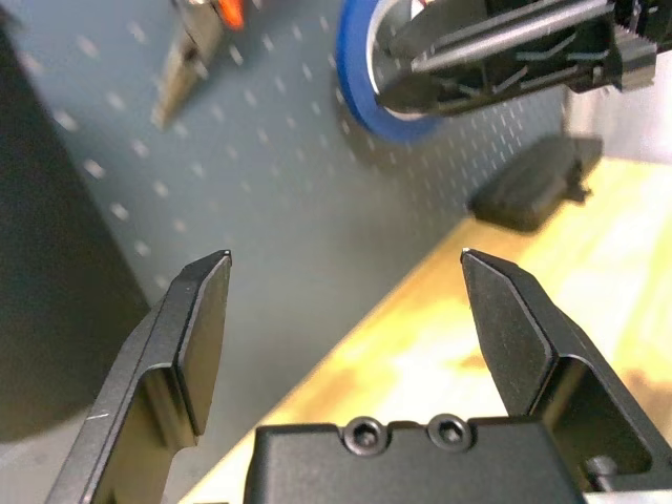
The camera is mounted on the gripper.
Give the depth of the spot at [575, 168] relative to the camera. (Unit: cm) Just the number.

62.6

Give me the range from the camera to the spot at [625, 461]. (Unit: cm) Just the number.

7.0

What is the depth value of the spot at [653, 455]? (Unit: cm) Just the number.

6.5

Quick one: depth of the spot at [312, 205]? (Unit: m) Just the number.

0.326

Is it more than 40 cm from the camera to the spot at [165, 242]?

No

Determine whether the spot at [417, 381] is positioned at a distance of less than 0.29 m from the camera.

No

